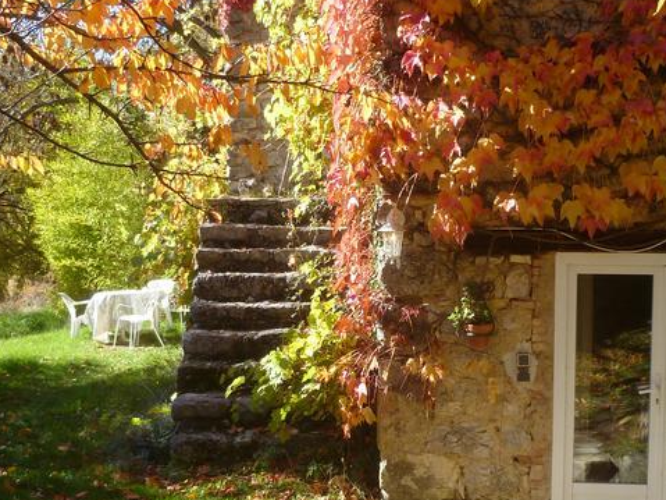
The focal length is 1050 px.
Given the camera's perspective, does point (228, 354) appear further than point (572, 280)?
Yes

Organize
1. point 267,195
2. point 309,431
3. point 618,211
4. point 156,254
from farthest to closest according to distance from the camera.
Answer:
point 156,254
point 267,195
point 309,431
point 618,211

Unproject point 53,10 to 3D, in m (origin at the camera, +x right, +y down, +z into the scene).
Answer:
(-1.32, -1.13, 5.01)

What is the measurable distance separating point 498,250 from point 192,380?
296 centimetres

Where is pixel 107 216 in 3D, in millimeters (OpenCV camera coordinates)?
(-3896, -569, 18174)

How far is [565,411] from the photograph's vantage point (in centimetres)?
764

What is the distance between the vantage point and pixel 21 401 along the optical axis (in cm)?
1079

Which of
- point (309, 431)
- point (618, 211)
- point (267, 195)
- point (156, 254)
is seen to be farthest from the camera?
point (156, 254)

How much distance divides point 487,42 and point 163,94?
2889mm

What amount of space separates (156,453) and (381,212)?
286 centimetres

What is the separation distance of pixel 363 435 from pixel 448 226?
213 centimetres

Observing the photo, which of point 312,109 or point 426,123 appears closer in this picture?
point 426,123

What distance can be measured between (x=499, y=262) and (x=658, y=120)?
4.82 feet

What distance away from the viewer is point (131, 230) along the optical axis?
58.0 feet

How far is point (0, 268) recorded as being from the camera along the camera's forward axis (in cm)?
2284

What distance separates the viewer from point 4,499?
7524 mm

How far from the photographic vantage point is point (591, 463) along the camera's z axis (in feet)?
25.2

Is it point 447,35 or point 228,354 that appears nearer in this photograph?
point 447,35

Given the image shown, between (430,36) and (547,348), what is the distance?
2.39 metres

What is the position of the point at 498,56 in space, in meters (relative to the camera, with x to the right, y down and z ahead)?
(1.14, -1.32, 7.24)

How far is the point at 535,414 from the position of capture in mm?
7654

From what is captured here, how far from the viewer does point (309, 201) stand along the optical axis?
9.48 meters

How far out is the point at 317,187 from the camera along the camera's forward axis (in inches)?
391
